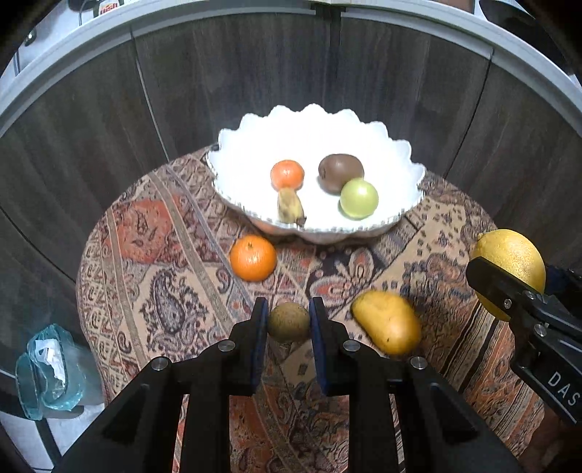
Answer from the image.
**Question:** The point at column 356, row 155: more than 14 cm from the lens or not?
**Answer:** yes

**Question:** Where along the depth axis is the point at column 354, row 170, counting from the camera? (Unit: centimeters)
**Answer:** about 26.2 cm

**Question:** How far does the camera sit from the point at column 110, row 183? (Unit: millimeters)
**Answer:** about 337 mm

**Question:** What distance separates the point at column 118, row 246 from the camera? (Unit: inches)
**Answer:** about 10.0 in

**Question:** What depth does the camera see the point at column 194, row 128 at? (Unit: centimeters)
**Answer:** about 39.0 cm

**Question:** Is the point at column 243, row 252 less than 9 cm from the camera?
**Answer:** no

